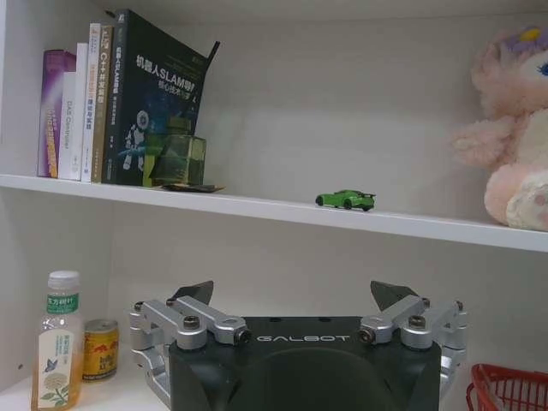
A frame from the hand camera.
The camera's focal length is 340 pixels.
Between the surface at [293, 110] and the tiny green toy car at [344, 199], the one lying at greater depth is the surface at [293, 110].
Relative to the camera, the surface at [432, 199] sits at a depth of 55.6 centimetres.
The range from the camera to the surface at [18, 388] is 54.3 centimetres.
The estimated depth of the surface at [232, 301] from the camera is 65.7 centimetres.
The surface at [223, 306] appears at a camera distance of 66.5 centimetres.
In this image, the depth of the surface at [103, 151] is roughly 50.3 centimetres.
The range from the camera to the surface at [45, 23] is 53.5 centimetres.
